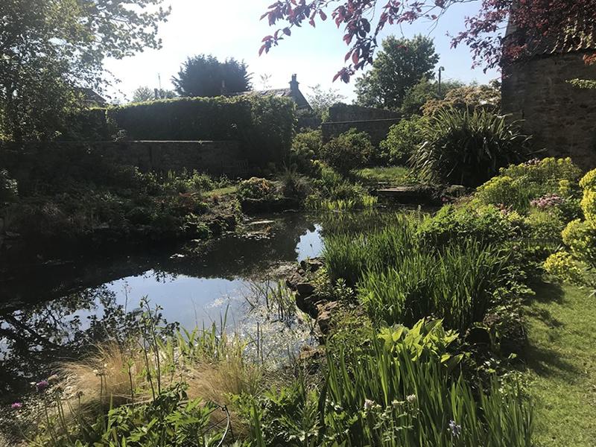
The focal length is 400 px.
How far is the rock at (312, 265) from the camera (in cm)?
602.7
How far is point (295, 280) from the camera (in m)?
5.80
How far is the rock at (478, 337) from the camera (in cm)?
301.0
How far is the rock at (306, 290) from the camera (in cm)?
514.5
